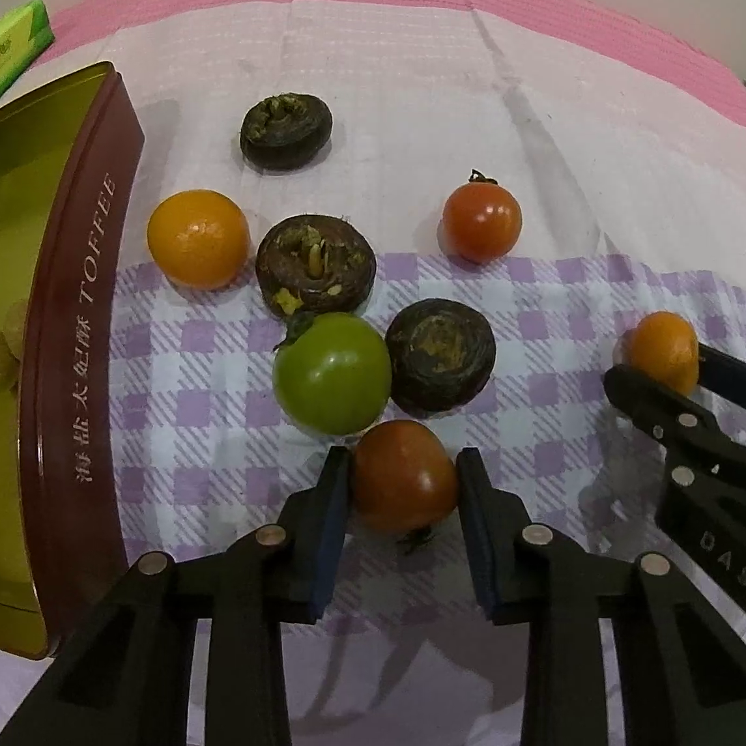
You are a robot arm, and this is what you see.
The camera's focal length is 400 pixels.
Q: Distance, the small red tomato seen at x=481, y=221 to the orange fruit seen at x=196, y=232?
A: 0.100 m or so.
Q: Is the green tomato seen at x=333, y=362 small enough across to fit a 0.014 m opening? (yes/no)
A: no
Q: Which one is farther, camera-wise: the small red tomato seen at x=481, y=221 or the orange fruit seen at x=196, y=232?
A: I think the small red tomato.
